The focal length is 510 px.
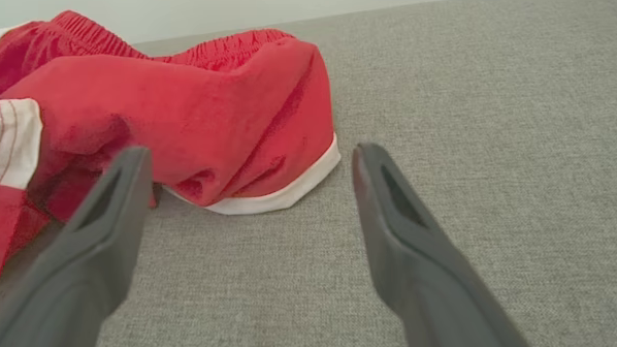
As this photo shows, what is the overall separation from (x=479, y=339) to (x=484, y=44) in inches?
11.97

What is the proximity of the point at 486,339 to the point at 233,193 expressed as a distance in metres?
0.164

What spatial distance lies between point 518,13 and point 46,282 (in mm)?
386

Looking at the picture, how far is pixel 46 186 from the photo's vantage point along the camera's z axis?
0.705ft

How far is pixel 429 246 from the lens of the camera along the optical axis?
8.4 centimetres

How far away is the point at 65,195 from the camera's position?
0.219 meters

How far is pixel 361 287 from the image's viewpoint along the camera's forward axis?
200mm

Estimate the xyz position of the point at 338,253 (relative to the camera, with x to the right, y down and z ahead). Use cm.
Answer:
(1.2, 3.3, 21.3)

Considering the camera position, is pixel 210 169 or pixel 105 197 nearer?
pixel 105 197

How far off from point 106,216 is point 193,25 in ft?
1.936

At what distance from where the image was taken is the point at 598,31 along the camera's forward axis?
1.091 ft

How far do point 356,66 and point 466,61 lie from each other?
2.70 inches

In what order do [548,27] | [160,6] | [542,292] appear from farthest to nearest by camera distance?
[160,6]
[548,27]
[542,292]

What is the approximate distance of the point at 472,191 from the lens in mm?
230

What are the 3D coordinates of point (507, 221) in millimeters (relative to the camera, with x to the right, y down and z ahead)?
(81, 19, 215)

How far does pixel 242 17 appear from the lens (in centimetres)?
62.2

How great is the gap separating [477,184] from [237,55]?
0.431 ft

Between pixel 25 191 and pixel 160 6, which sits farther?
pixel 160 6

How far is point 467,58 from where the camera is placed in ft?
1.058

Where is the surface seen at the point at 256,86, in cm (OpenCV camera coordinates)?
(-2.2, -3.7, 21.0)

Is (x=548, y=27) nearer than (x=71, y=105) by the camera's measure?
No

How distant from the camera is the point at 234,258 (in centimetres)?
21.7

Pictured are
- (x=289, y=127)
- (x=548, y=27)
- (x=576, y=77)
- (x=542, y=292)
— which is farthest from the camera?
(x=548, y=27)
